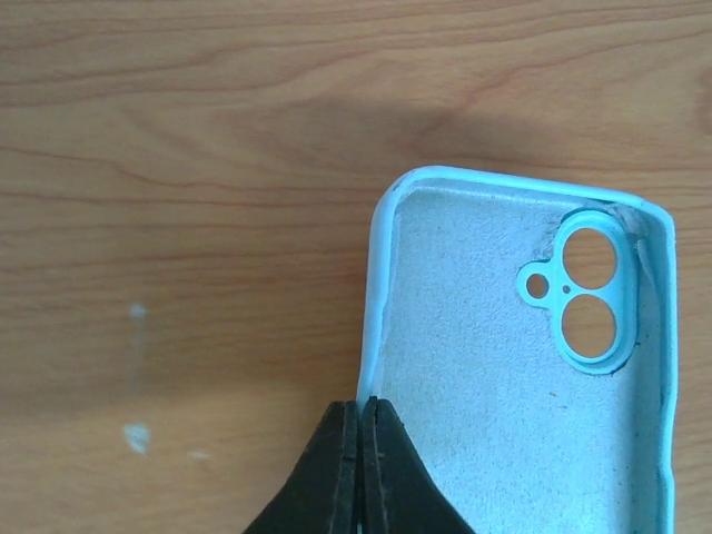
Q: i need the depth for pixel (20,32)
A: 0.117 meters
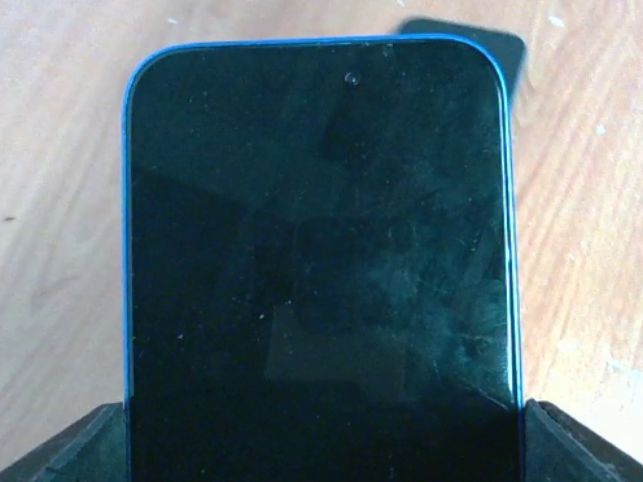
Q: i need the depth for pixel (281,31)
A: 0.305 meters
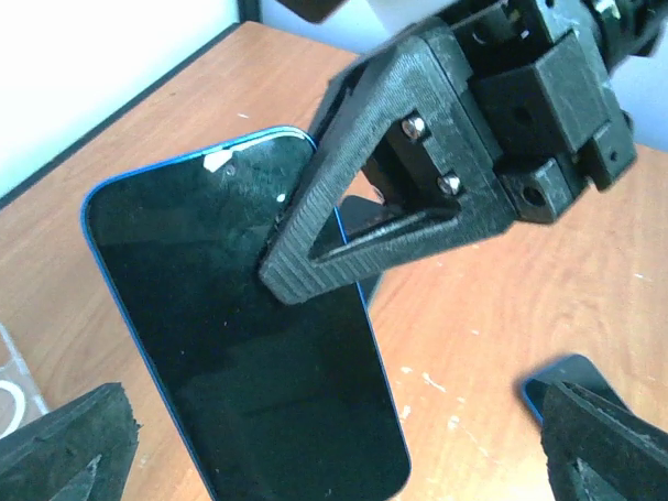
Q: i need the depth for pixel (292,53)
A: 0.636 meters
